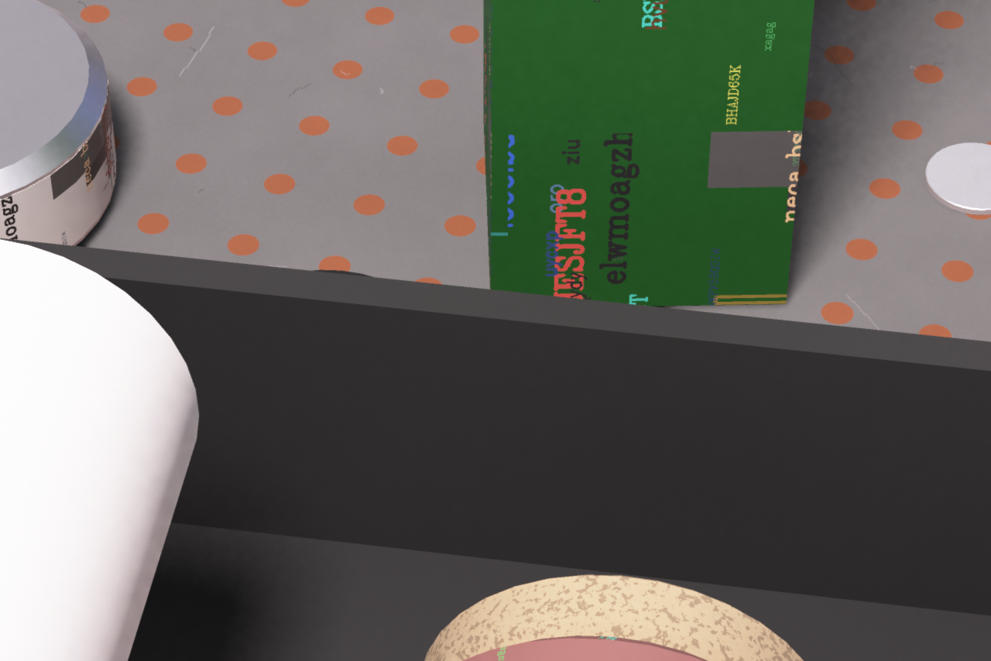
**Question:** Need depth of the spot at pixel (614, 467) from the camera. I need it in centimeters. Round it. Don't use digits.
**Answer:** sixty-five centimetres

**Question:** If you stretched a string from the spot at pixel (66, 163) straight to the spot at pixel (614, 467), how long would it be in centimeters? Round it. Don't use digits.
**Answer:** sixteen centimetres

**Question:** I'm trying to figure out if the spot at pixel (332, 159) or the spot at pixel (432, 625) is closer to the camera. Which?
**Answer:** the spot at pixel (432, 625)

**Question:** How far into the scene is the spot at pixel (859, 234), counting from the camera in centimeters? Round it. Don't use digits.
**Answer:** seventy-five centimetres

